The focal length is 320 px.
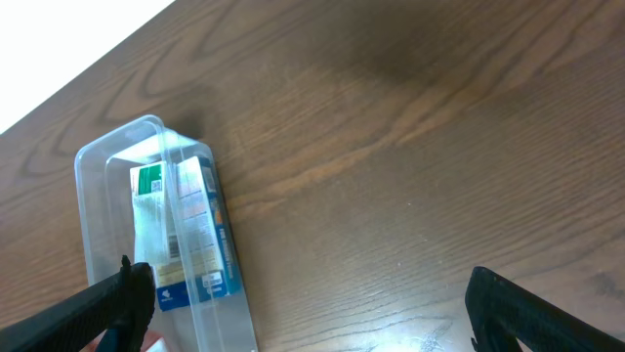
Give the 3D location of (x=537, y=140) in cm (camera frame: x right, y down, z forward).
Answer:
(21.5, -3.2, 29.7)

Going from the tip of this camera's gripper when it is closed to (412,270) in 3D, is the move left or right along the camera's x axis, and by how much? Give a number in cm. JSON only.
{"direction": "right", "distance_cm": 10.5}

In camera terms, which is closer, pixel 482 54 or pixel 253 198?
pixel 482 54

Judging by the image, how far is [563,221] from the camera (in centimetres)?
28.4

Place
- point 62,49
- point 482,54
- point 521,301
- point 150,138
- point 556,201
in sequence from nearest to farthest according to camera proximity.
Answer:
point 521,301 → point 556,201 → point 482,54 → point 150,138 → point 62,49

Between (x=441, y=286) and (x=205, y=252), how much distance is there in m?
0.259

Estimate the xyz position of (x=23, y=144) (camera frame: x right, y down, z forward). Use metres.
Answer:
(-0.505, -0.054, 0.555)

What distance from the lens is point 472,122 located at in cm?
31.7

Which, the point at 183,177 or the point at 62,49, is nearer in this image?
the point at 183,177

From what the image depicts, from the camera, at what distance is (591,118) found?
28.4cm

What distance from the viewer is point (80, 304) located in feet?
0.232

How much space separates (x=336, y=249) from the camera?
13.81 inches

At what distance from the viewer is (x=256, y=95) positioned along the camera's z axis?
40.5cm

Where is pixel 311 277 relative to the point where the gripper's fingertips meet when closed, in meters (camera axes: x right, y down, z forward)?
(0.002, 0.081, 0.263)

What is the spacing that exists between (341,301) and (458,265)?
126mm

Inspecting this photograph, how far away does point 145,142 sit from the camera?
374 mm

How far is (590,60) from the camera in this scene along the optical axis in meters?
0.289

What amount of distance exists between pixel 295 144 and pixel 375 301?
19.6 centimetres

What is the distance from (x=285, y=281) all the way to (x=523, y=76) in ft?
1.077

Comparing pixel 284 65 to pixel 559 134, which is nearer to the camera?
pixel 559 134

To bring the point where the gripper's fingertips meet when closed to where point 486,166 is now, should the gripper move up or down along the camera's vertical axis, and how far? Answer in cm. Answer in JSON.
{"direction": "up", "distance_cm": 4.3}

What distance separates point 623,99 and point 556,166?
0.078 m

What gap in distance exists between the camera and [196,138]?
43.0 centimetres

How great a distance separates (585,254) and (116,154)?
1.631 feet

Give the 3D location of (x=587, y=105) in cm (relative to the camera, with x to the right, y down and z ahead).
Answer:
(25.4, -6.3, 28.6)

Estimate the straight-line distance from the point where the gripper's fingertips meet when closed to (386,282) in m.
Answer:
0.260

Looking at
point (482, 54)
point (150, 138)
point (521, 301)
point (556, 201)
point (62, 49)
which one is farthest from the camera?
point (62, 49)
